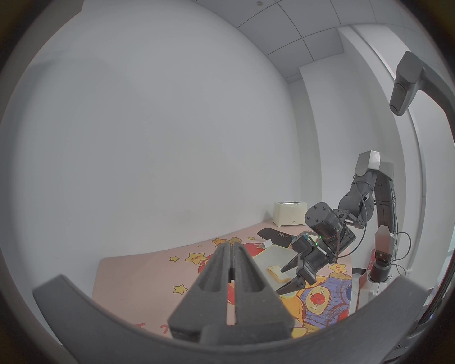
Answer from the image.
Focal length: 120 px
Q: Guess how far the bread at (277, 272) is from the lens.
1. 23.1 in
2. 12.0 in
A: 2
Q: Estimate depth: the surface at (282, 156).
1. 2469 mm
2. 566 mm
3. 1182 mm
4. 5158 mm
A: 3
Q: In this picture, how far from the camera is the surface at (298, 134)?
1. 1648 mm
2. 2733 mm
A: 1
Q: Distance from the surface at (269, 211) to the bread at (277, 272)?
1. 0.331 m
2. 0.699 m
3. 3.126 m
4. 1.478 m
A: 2
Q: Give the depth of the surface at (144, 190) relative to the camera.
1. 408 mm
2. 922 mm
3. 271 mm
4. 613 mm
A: 1
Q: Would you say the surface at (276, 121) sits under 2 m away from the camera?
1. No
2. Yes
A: 2
